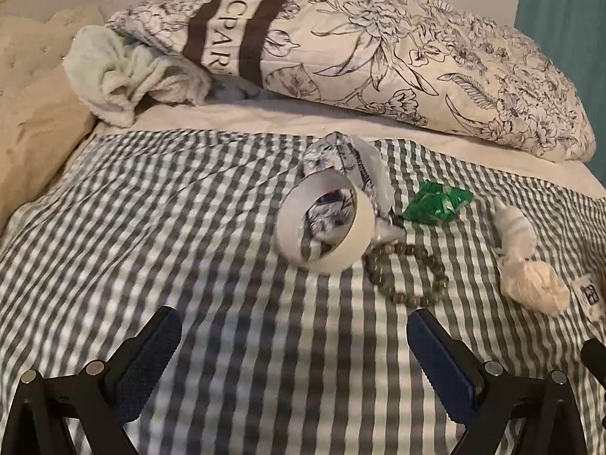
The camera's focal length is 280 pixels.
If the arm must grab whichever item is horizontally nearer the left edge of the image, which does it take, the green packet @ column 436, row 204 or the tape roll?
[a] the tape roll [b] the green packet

[a]

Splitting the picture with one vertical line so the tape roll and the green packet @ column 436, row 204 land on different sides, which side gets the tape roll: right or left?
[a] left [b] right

[a]

